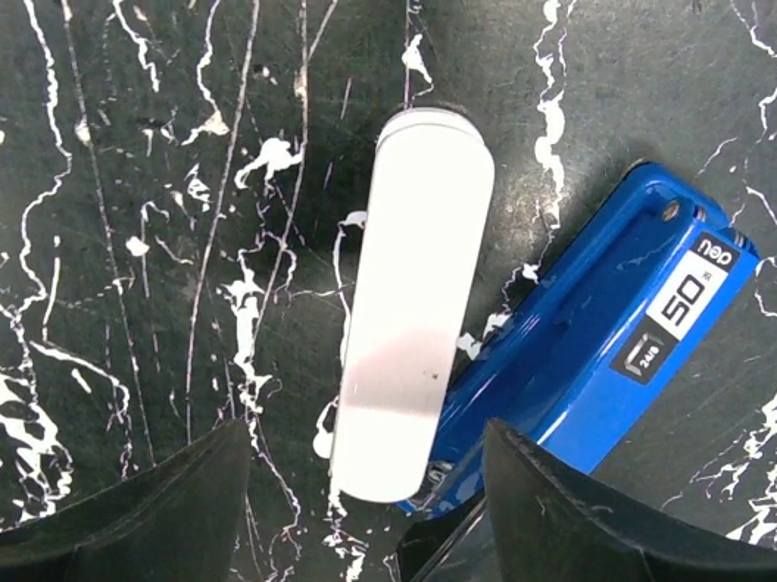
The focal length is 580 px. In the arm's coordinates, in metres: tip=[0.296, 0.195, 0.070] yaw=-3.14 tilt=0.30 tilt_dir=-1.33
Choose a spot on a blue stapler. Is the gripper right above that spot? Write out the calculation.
Blue stapler: pixel (573, 368)
Spot straight below the gripper: (366, 415)
Error right in the image ≈ 0.055 m
Error up in the image ≈ 0.011 m
Image right, in the arm's axes = (cos(yaw), sin(yaw)) = (cos(-3.14), sin(-3.14)) = (-1.000, -0.002)
Image up, in the arm's axes = (-sin(yaw), cos(yaw)) = (0.002, -1.000)
Move = error right × image right + error up × image up = 0.055 × (-1.000, -0.002) + 0.011 × (0.002, -1.000) = (-0.055, -0.011) m
Goal = tip + move = (0.296, 0.195) + (-0.055, -0.011) = (0.241, 0.184) m
Distance to move = √((-0.055)² + (-0.011)²) = 0.056 m
Lined up (within 0.02 m)? 0.056 ≥ 0.02, so no
